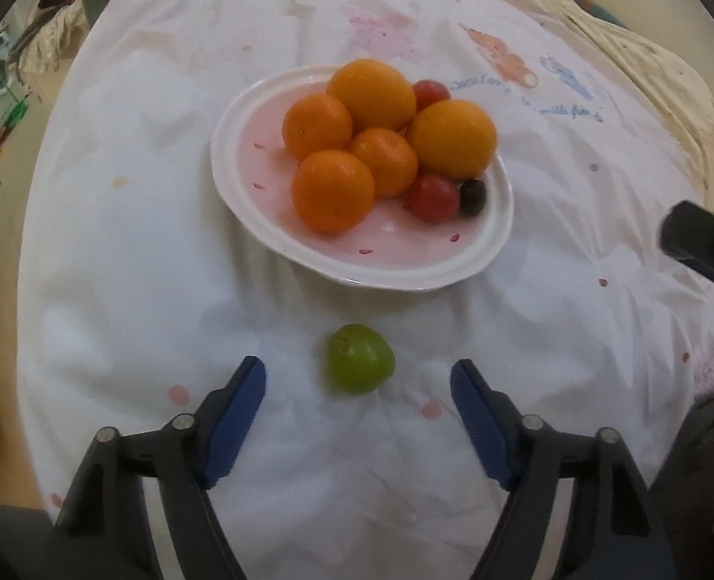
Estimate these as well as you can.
Input: depth from camera for the mandarin at pixel [331, 190]
Output: ~135 mm
Input: Tell which is farther away: the green grape at pixel [360, 359] or the spot at pixel [255, 50].
Output: The spot at pixel [255, 50]
Input: Which of the spot at pixel [587, 249] and the white sheet at pixel [139, 289] is the camera farther from?
Output: The spot at pixel [587, 249]
Input: how far the spot at pixel [587, 249] from the mandarin at pixel [331, 190]
Output: ~214 mm
Input: what depth is the spot at pixel [469, 482] at
Output: ~123 mm
Input: Looking at this photo, would you say the spot at pixel [473, 81] is nearer to the camera than the spot at pixel [312, 451]? (yes/no)
Output: No
